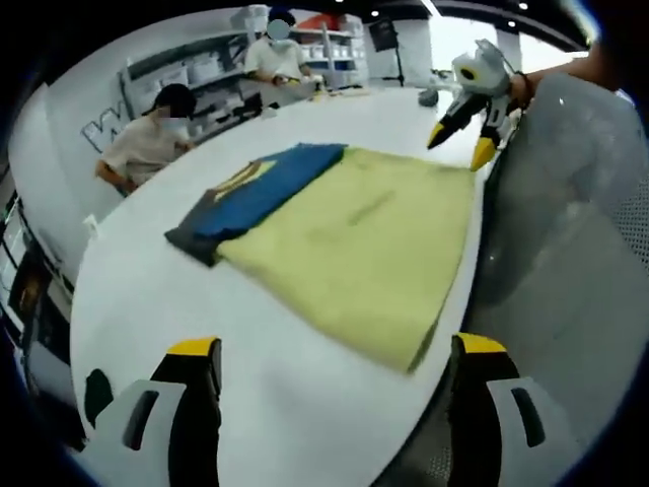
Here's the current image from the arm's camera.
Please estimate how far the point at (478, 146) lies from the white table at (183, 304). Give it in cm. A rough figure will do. 40 cm
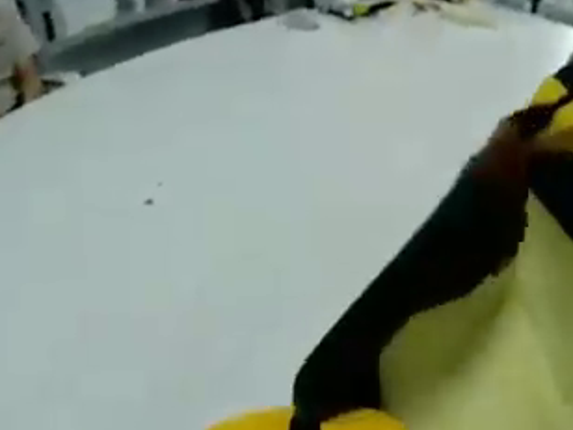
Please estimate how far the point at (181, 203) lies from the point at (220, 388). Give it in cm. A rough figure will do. 21 cm
